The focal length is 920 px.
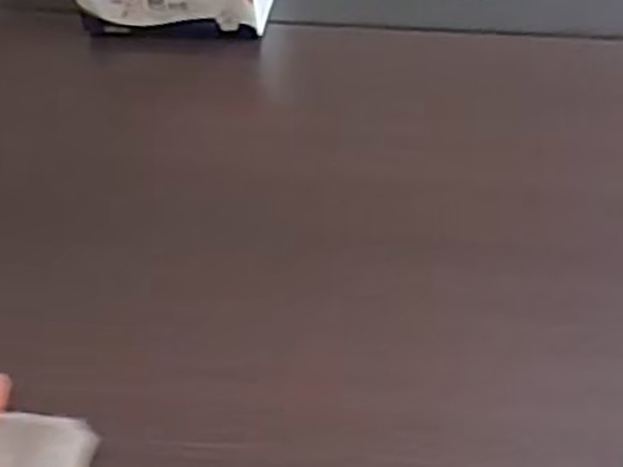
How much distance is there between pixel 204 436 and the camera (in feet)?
1.437

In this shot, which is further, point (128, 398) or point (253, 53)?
point (253, 53)

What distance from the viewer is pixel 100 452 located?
0.427 metres

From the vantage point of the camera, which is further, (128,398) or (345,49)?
(345,49)

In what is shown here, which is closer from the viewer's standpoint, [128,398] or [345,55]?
[128,398]

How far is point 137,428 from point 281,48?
358 millimetres

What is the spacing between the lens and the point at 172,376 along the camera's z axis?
0.478m

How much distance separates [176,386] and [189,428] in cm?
3.2

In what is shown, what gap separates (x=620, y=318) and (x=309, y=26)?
0.358 m

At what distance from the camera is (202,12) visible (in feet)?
2.125

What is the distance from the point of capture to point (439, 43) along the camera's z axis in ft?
2.289

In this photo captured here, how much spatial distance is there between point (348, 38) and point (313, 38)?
2.7cm

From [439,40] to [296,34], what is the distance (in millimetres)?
112

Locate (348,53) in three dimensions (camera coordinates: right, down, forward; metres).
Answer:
(0.028, -0.138, 0.698)

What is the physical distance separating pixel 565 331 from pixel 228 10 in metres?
0.326

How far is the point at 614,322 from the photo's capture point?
48.3 cm

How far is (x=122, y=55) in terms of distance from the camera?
0.684 m

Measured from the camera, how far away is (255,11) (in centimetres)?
64.7

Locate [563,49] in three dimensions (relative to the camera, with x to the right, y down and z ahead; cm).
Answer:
(18.6, -13.7, 66.3)

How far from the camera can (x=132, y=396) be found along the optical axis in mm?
459

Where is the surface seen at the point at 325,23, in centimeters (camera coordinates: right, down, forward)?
(1.1, -16.7, 72.2)
